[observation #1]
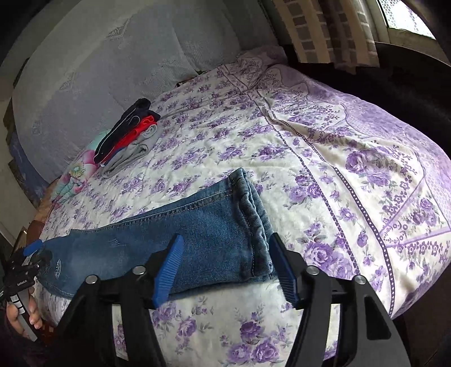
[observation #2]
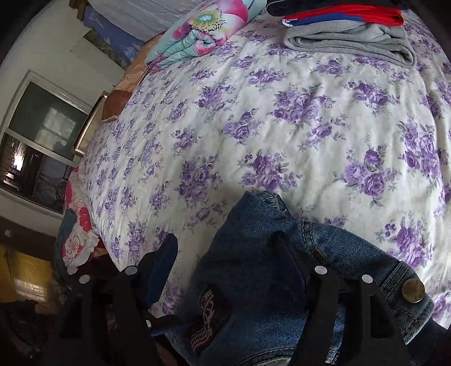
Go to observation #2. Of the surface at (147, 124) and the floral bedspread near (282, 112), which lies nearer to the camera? the floral bedspread near (282, 112)
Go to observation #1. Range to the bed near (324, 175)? 186 millimeters
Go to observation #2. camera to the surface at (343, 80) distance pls 145 millimeters
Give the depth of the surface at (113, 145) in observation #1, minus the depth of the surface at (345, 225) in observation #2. 371 millimeters
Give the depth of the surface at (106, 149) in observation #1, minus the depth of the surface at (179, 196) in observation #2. 255 millimeters
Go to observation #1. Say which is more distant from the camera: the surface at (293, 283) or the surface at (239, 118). the surface at (239, 118)
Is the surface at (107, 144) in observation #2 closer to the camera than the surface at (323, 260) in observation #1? no
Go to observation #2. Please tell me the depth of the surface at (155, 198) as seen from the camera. 256 millimeters
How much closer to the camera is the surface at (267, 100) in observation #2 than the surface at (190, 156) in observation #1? 162 millimeters
